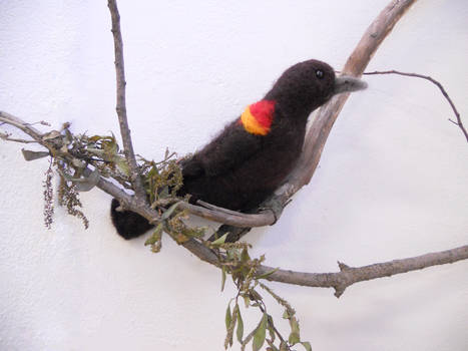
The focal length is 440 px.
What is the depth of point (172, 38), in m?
0.42
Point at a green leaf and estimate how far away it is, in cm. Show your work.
Pixel: (240, 325)
Edges: (237, 304), (241, 342)
Size in the image = sqrt((241 - 237)^2 + (342 - 304)^2) = 38 px
Physical size: about 2.9 cm
Distance from the camera = focal length * physical size / size in the image = 440 * 2.9 / 38 = 33.6 cm
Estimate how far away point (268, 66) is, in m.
0.44
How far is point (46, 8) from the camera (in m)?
0.40
